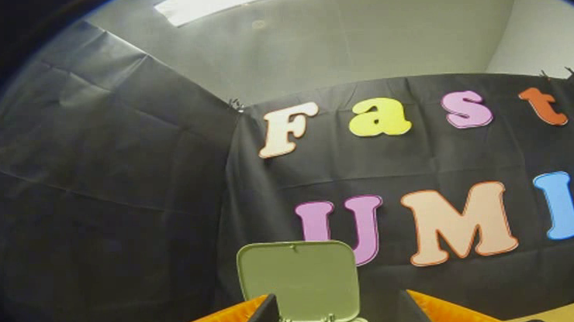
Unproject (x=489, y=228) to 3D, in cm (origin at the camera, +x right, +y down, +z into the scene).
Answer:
(58.1, 20.5, 50.3)

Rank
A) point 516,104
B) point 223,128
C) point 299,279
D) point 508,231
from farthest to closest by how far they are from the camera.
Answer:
point 223,128 > point 516,104 > point 508,231 > point 299,279

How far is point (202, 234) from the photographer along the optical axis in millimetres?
859

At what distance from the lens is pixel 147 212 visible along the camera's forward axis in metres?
0.69

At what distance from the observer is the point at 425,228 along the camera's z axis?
0.62 m

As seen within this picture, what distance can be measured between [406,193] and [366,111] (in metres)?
0.41

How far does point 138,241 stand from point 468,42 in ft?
8.42

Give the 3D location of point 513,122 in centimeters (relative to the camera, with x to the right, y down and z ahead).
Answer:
(74.8, -19.8, 56.4)

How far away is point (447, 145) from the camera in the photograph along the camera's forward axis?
26.50 inches

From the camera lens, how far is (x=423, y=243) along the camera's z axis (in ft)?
1.98

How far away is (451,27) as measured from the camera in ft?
4.56

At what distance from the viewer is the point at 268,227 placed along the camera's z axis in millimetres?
893

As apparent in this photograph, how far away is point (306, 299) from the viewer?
32.2 centimetres

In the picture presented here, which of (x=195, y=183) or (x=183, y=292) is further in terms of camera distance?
(x=195, y=183)

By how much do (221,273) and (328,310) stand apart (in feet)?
2.27

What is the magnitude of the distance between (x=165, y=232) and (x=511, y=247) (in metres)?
1.10

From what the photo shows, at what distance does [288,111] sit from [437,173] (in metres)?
0.72

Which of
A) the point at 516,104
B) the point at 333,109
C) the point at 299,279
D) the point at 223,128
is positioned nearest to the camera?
the point at 299,279

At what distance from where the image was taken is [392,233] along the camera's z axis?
0.67 m

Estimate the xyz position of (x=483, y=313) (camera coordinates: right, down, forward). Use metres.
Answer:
(0.578, 0.512, 0.414)

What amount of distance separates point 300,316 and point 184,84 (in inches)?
42.45

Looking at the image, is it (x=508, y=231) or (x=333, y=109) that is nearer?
(x=508, y=231)

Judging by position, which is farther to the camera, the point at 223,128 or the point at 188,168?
the point at 223,128
